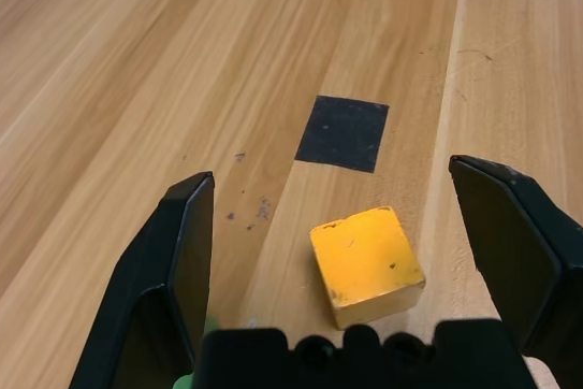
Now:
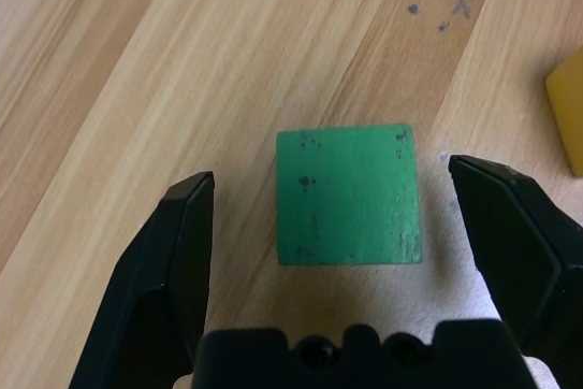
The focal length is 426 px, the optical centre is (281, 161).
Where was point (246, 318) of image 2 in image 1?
out of view
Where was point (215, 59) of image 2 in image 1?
[88, 264]
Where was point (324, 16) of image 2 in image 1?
hidden
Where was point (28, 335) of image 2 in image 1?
out of view
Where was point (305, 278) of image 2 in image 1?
out of view
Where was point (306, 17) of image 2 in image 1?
hidden
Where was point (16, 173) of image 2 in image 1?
out of view
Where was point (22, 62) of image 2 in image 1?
out of view
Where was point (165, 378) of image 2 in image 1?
on the gripper
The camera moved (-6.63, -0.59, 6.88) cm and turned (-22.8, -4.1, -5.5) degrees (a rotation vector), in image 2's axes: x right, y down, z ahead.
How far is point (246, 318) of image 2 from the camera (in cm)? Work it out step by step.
Match in image 1: out of view, so can't triangulate
Depth by eye: about 16.0 cm
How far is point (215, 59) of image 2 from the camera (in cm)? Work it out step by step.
Match in image 1: (88, 264)
Lens distortion: small
Without the rotation = (88, 264) rotated by (22.8, 4.1, 5.5) degrees = (125, 75)
Disparity in x = 125 - 215 = -90 px
Pixels from centre = 125 - 281 = -156 px
Depth = (focal length * move right - pixels from centre * move ahead) / disparity = (426 * (-6.63) - (-156) * 6.88) / (-90) = (-2824.38 - (-1073.28)) / (-90) = -1751.1 / (-90) = 19.5 cm
